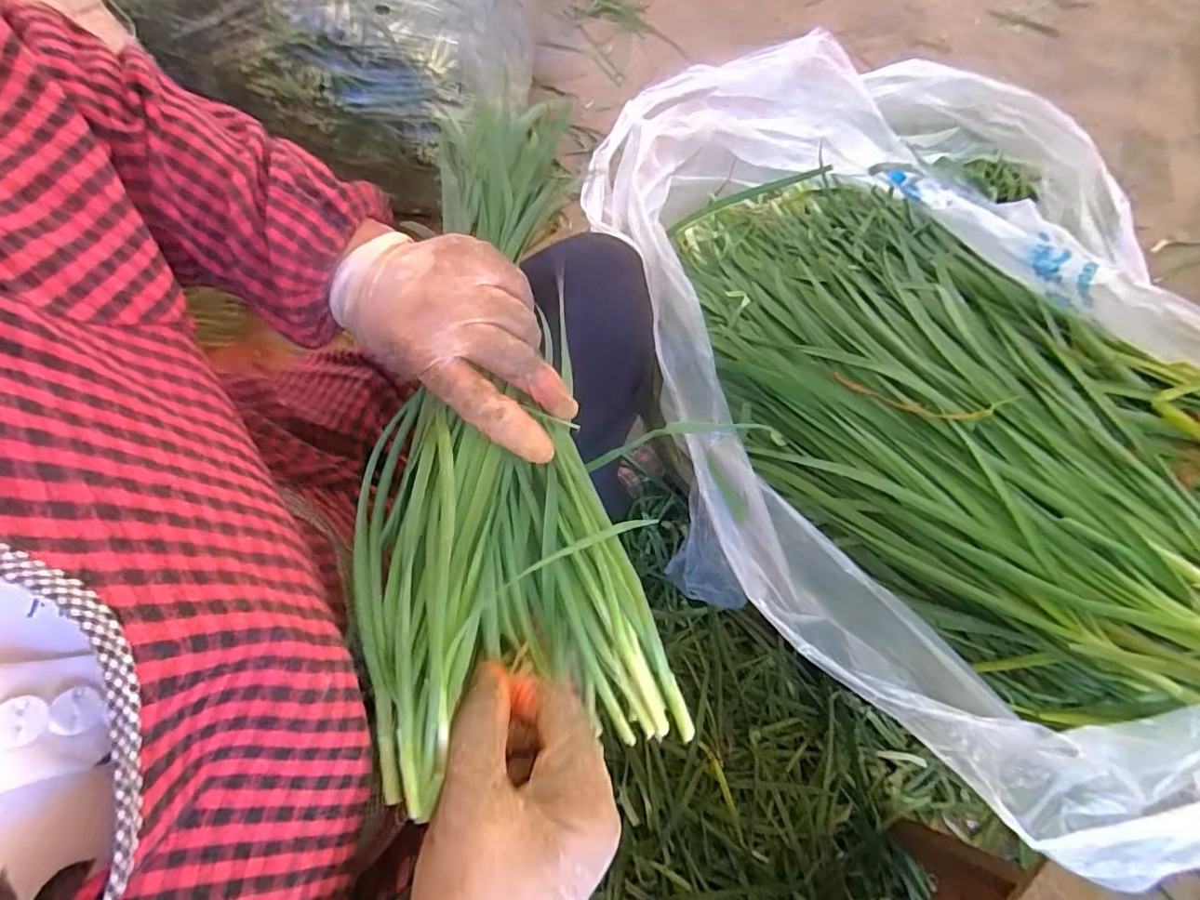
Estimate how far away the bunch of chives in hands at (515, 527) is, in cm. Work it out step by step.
Edges: (505, 105), (622, 741)
Physical span ≈ 34.7 cm
Apparent span = √((622 - 505)² + (741 - 105)²) = 647 px
Focal length ≈ 570 px
Distance from the camera = focal length × physical span / apparent span = 570 × 34.7 / 647 = 30.6 cm
